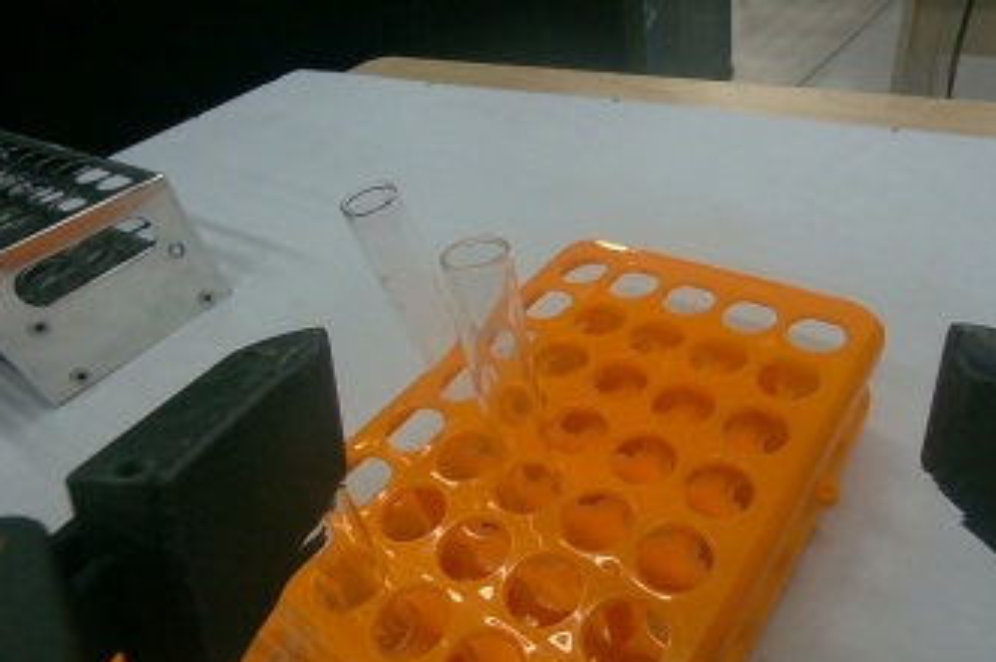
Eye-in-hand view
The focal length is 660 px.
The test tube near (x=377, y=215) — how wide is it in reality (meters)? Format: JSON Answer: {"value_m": 0.013}
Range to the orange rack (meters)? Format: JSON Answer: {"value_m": 0.155}
